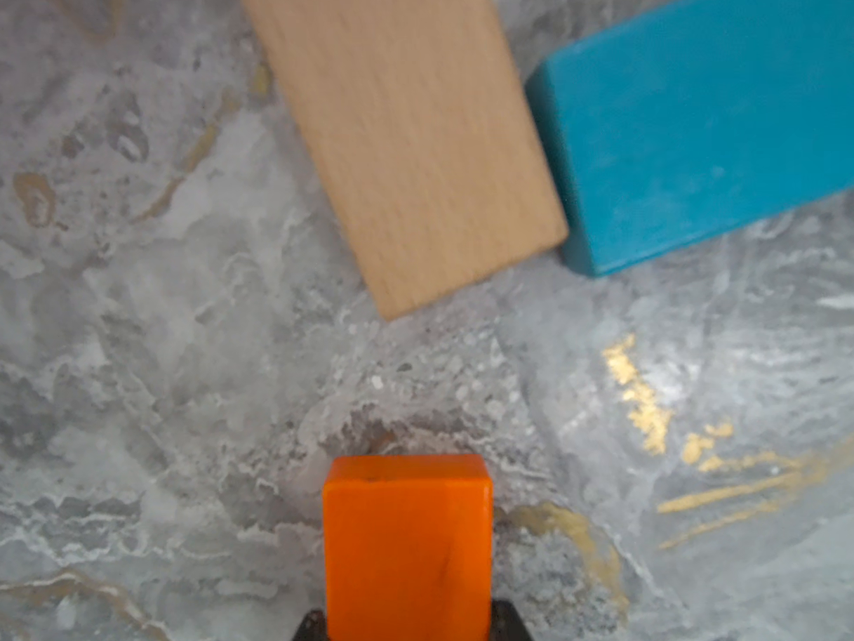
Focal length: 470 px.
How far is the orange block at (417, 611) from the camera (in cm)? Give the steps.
True span ≈ 2.8 cm
Opposite edges: (326, 611), (489, 611)
Span in the image = 489 - 326 = 163 px
Depth = focal length × true span / span in the image = 470 × 2.8 / 163 = 8.1 cm
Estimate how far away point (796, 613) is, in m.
0.100
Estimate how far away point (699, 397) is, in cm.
8.9
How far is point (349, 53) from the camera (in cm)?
6.8
